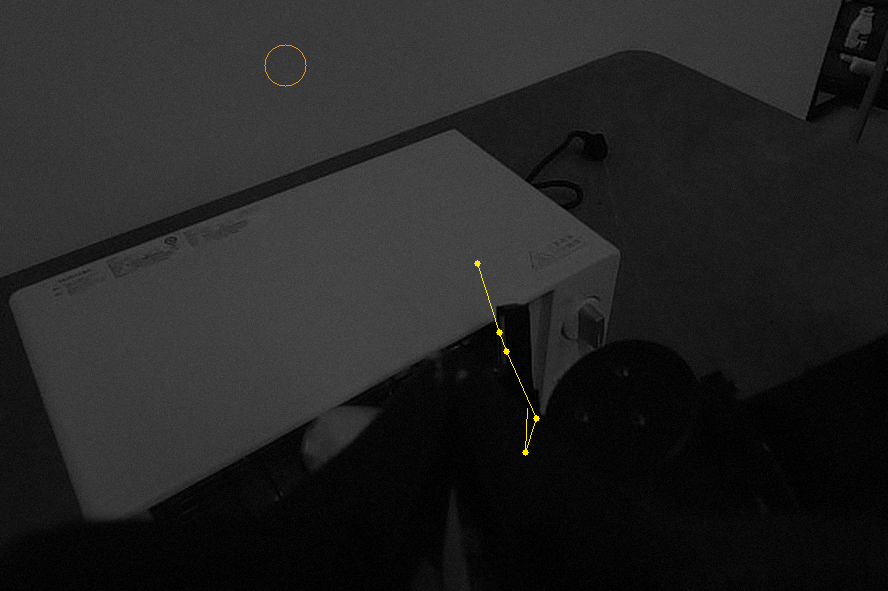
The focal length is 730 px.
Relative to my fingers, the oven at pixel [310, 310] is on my left.
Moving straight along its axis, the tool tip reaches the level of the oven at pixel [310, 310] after 31.0 cm.
